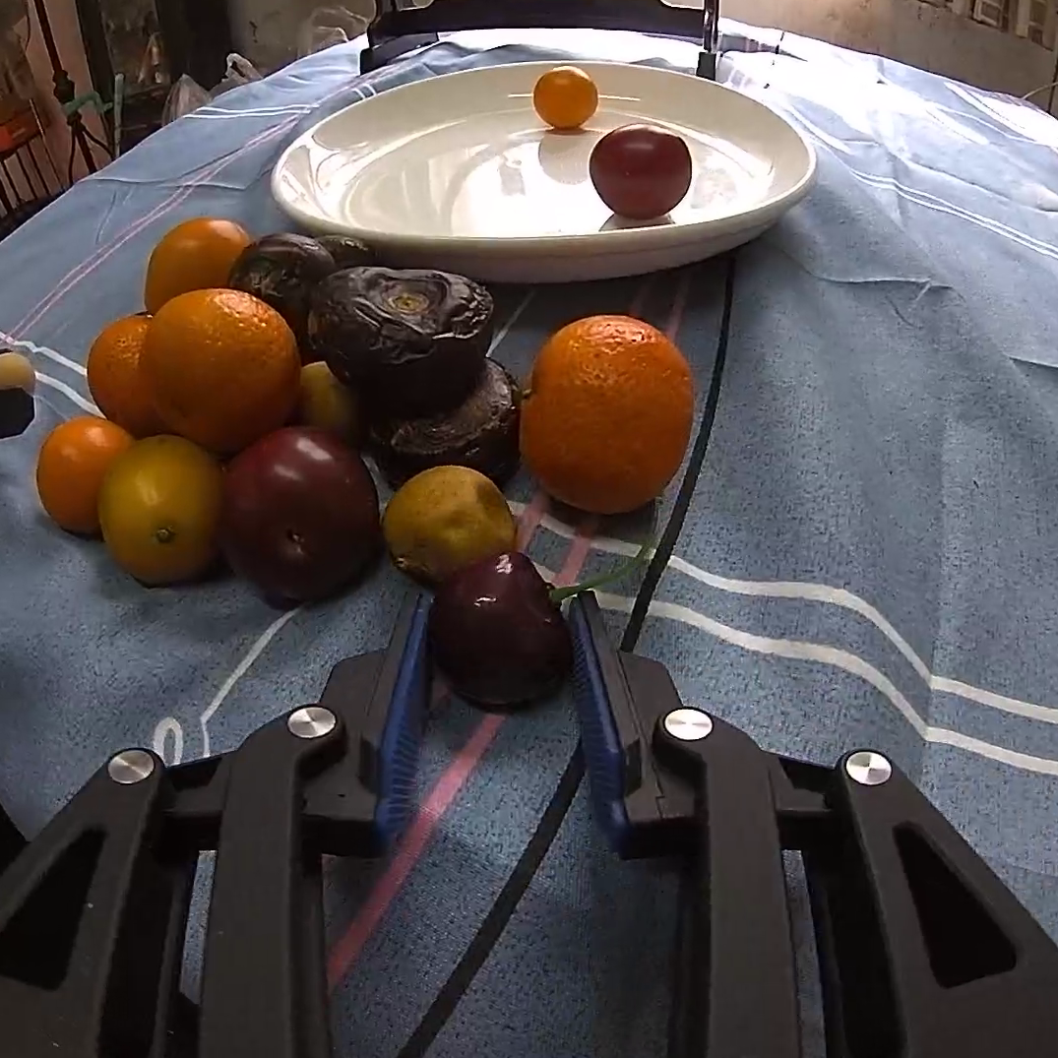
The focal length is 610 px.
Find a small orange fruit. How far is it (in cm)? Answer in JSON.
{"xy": [609, 379], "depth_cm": 12.4}
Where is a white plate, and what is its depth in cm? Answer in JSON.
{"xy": [446, 170], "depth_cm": 28.8}
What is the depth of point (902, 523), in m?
0.131
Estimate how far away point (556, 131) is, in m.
0.315
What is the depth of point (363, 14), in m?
1.166
